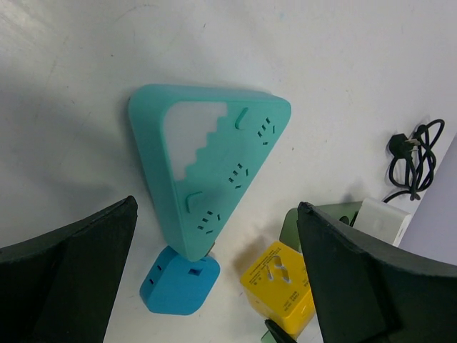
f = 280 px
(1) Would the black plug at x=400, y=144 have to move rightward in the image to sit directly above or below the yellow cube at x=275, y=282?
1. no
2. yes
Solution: 1. no
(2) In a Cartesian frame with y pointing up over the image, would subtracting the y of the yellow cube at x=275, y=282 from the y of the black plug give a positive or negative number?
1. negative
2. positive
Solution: 2. positive
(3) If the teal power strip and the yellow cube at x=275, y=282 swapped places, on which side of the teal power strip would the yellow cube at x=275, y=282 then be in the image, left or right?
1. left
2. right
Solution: 1. left
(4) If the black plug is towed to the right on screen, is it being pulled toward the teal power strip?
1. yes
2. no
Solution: 2. no
